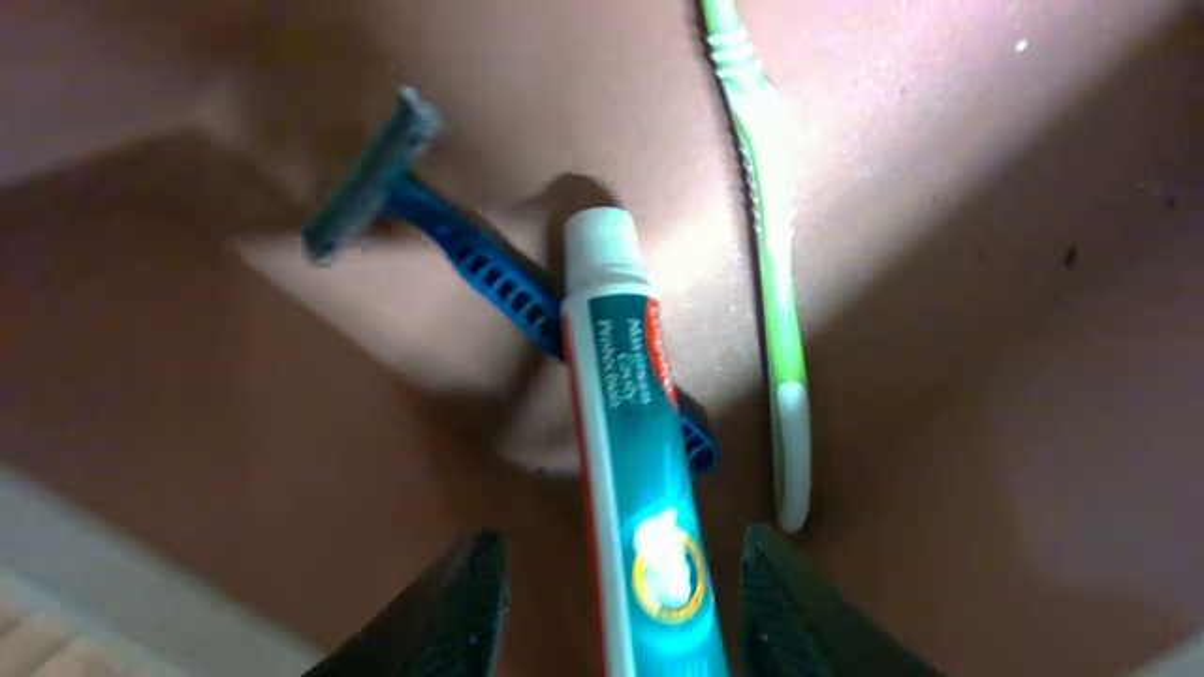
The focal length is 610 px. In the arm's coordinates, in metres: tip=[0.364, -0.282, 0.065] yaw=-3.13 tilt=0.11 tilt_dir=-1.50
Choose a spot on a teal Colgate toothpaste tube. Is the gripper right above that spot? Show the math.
Teal Colgate toothpaste tube: at (659, 621)
Where the gripper would land: (601, 488)
Error right in the image ≈ 0.011 m
Error up in the image ≈ -0.018 m
Image right, in the arm's axes = (cos(yaw), sin(yaw)) = (cos(-3.13), sin(-3.13)) = (-1.000, -0.012)
Image up, in the arm's axes = (-sin(yaw), cos(yaw)) = (0.012, -1.000)
Move = error right × image right + error up × image up = 0.011 × (-1.000, -0.012) + (-0.018) × (0.012, -1.000) = (-0.011, 0.018) m
Target = tip + move = (0.364, -0.282) + (-0.011, 0.018) = (0.353, -0.264) m
Length of the move = √((-0.011)² + 0.018²) = 0.021 m
Lined up (within 0.02 m)? 0.021 ≥ 0.02, so no
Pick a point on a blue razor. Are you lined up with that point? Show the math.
Blue razor: at (379, 190)
Where the gripper would land: (601, 488)
Error right in the image ≈ -0.048 m
Error up in the image ≈ 0.049 m
Image right, in the arm's axes = (cos(yaw), sin(yaw)) = (cos(-3.13), sin(-3.13)) = (-1.000, -0.012)
Image up, in the arm's axes = (-sin(yaw), cos(yaw)) = (0.012, -1.000)
Move = error right × image right + error up × image up = -0.048 × (-1.000, -0.012) + 0.049 × (0.012, -1.000) = (0.049, -0.048) m
Target = tip + move = (0.364, -0.282) + (0.049, -0.048) = (0.413, -0.330) m
Length of the move = √(0.049² + (-0.048)²) = 0.069 m
Lined up (within 0.02 m)? 0.069 ≥ 0.02, so no
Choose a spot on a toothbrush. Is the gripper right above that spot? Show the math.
Toothbrush: at (749, 94)
Where the gripper would land: (601, 488)
Error right in the image ≈ 0.032 m
Error up in the image ≈ 0.070 m
Image right, in the arm's axes = (cos(yaw), sin(yaw)) = (cos(-3.13), sin(-3.13)) = (-1.000, -0.012)
Image up, in the arm's axes = (-sin(yaw), cos(yaw)) = (0.012, -1.000)
Move = error right × image right + error up × image up = 0.032 × (-1.000, -0.012) + 0.070 × (0.012, -1.000) = (-0.031, -0.070) m
Target = tip + move = (0.364, -0.282) + (-0.031, -0.070) = (0.333, -0.352) m
Length of the move = √((-0.031)² + (-0.070)²) = 0.077 m
Lined up (within 0.02 m)? 0.077 ≥ 0.02, so no
